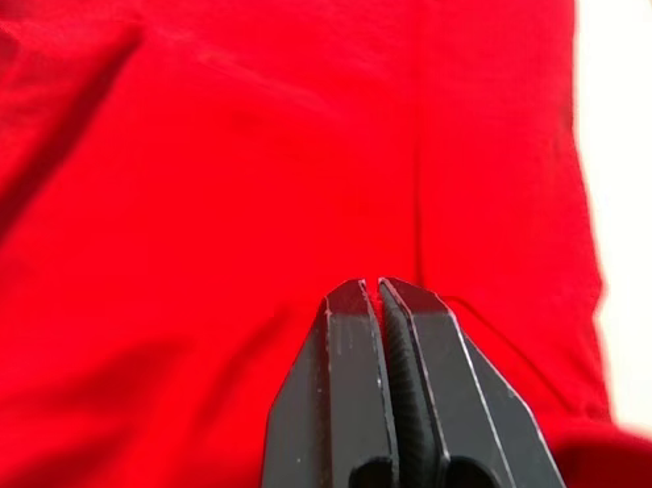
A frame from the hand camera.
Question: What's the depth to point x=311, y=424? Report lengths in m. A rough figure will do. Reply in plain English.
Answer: About 0.06 m.

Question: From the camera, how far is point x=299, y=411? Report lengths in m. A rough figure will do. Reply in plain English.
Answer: I'd estimate 0.06 m.

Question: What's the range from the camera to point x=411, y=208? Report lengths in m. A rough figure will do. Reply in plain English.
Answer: 0.13 m or so.

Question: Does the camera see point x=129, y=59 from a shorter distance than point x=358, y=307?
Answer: No

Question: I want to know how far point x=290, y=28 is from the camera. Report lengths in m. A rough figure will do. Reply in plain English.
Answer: Estimated at 0.16 m.

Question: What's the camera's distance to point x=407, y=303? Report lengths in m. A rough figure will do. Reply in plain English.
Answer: That's 0.08 m.

